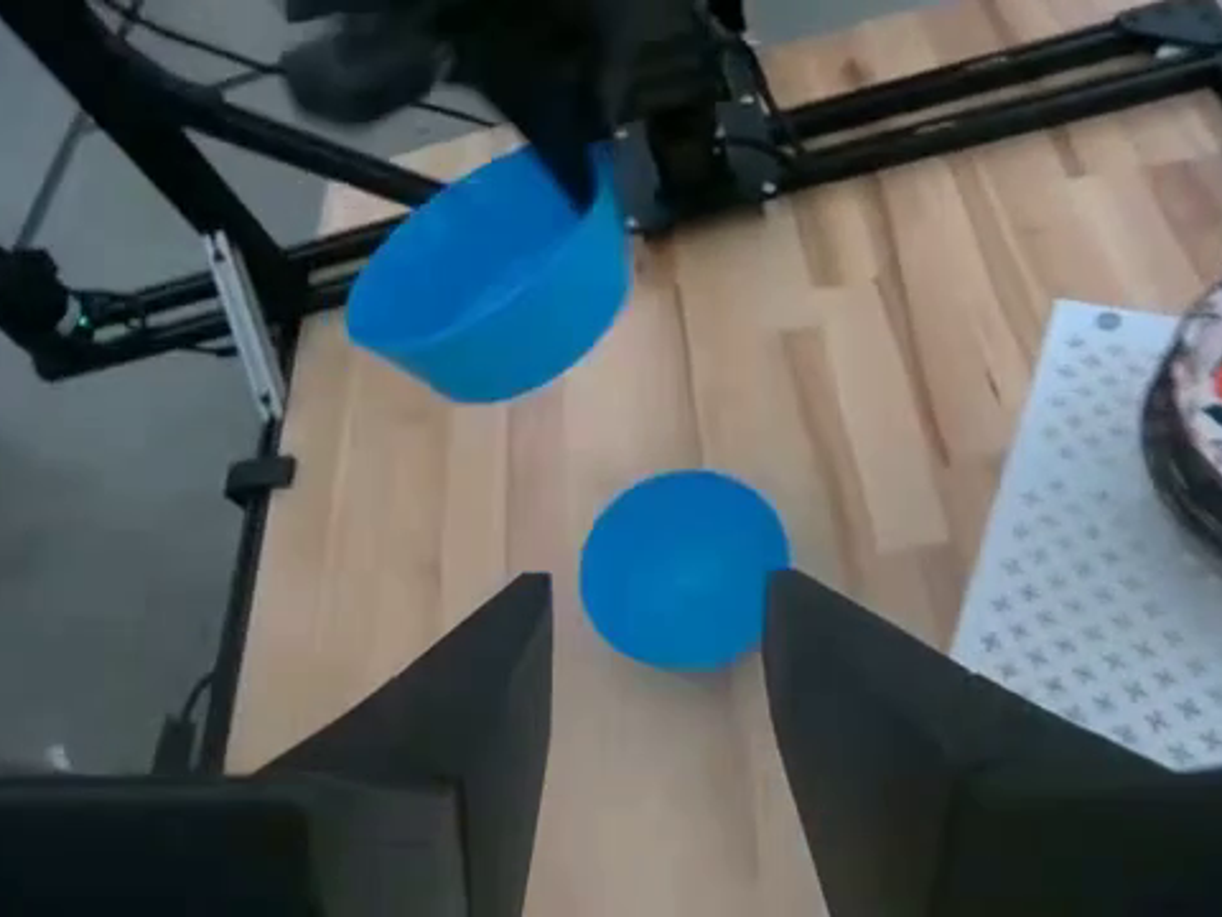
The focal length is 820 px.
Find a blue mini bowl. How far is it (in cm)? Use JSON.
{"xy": [477, 245], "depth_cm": 36.8}
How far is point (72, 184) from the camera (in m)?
2.706
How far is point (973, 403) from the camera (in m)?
0.506
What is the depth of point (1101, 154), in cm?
57.1
